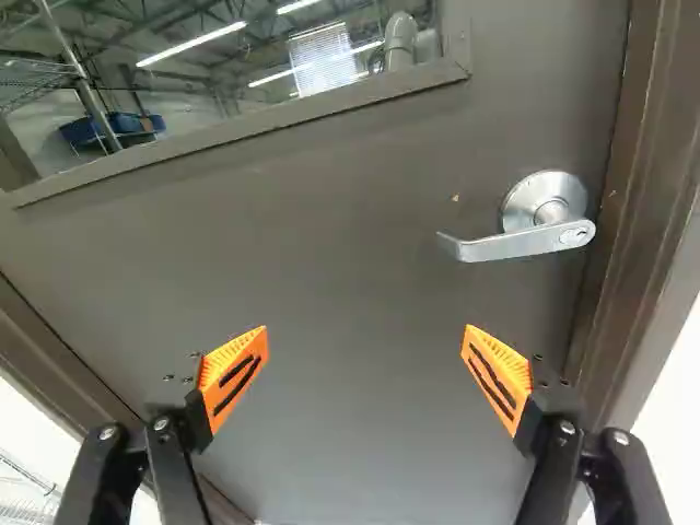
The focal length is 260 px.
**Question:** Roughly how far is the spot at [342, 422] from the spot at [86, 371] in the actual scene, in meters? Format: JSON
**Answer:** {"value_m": 0.517}

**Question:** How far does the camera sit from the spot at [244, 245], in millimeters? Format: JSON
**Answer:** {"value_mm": 344}

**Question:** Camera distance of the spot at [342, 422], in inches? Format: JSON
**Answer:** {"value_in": 19.7}

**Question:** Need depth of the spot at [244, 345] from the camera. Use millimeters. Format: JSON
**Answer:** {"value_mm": 156}

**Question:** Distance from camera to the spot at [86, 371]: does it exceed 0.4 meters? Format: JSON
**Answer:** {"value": true}

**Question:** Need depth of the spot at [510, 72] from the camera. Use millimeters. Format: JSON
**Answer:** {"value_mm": 236}

